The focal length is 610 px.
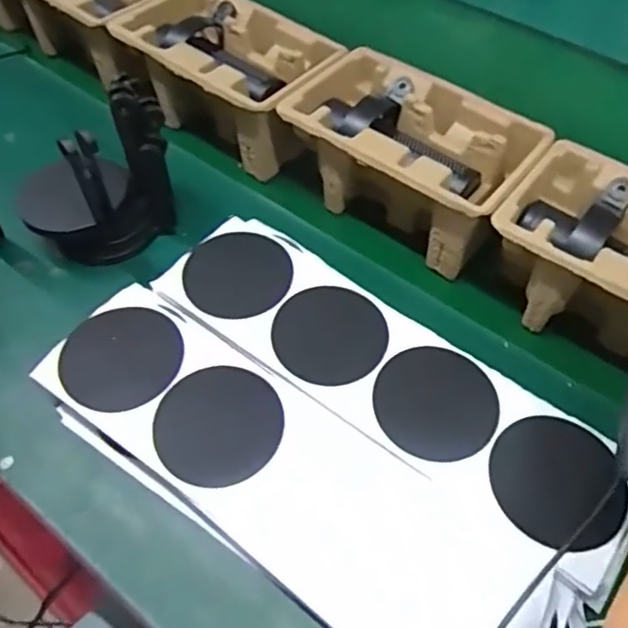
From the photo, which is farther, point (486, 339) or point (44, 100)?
point (44, 100)

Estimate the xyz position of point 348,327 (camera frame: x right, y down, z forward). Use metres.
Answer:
(0.029, 0.011, 0.511)

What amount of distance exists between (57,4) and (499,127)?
0.51 metres

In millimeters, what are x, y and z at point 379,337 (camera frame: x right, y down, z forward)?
(54, 19, 505)

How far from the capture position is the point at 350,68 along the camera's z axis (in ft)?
2.03

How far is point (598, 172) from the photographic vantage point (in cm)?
53.5

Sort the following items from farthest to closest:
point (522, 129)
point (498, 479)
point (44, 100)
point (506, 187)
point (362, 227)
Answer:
1. point (44, 100)
2. point (362, 227)
3. point (522, 129)
4. point (506, 187)
5. point (498, 479)

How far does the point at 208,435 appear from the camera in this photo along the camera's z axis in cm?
45.7

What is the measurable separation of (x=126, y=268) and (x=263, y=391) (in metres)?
0.21

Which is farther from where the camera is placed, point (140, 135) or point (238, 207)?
point (238, 207)

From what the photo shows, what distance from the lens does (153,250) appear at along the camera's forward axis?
0.61 m

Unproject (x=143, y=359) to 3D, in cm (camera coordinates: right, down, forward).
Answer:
(-13.6, 3.5, 49.5)

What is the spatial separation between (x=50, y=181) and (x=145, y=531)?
0.33 m

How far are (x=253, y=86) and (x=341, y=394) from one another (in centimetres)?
33.7

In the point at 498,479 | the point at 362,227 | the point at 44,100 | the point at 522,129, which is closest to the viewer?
the point at 498,479

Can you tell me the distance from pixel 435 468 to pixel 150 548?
0.694 ft

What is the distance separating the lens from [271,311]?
51.9cm

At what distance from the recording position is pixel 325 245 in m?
0.61

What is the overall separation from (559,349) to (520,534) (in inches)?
7.58

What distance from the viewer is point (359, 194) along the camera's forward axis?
627 millimetres

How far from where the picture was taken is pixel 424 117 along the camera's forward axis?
58.7 centimetres

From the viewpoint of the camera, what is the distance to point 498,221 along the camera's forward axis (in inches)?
19.33

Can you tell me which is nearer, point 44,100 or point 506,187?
point 506,187
